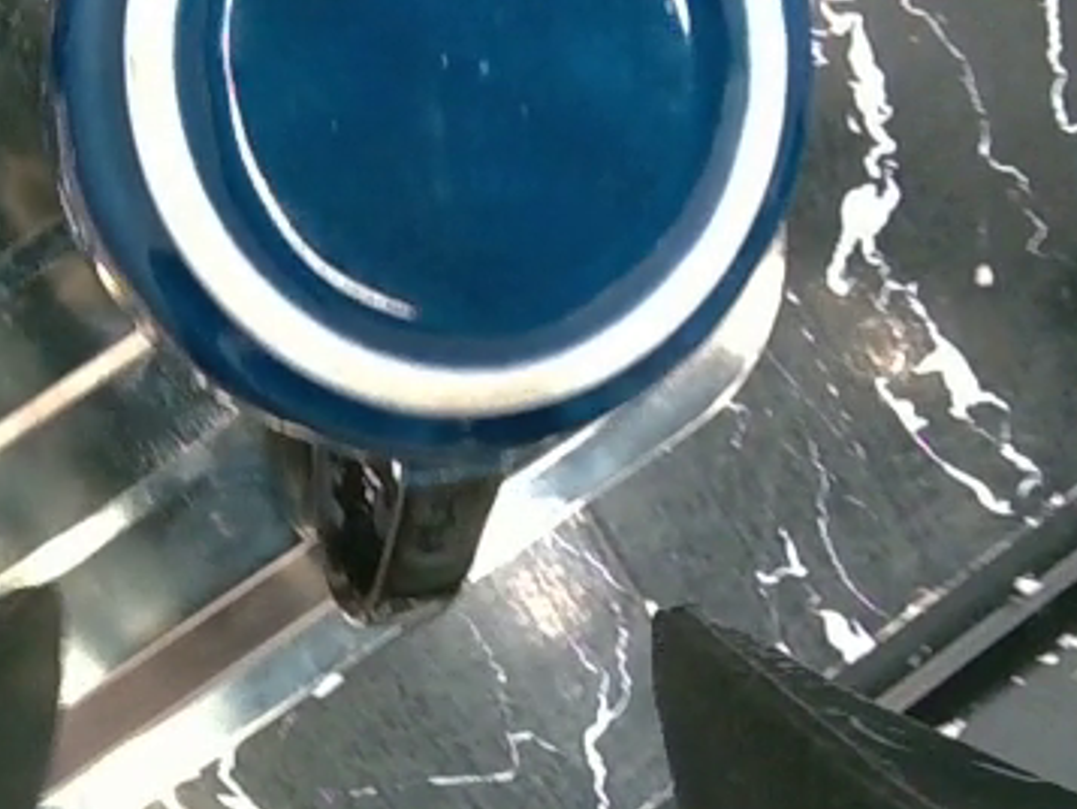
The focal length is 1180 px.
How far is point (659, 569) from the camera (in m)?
0.231
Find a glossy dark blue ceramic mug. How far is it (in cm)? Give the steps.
Position in the image: (429, 37)
Endpoints: (64, 179), (788, 179)
Size in pixels = 788 - 64 = 724 px
Physical size: about 7.7 cm
Depth = focal length * physical size / size in pixels = 1180 * 7.7 / 724 = 12.5 cm
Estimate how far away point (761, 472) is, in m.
0.231
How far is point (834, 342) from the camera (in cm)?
22.8
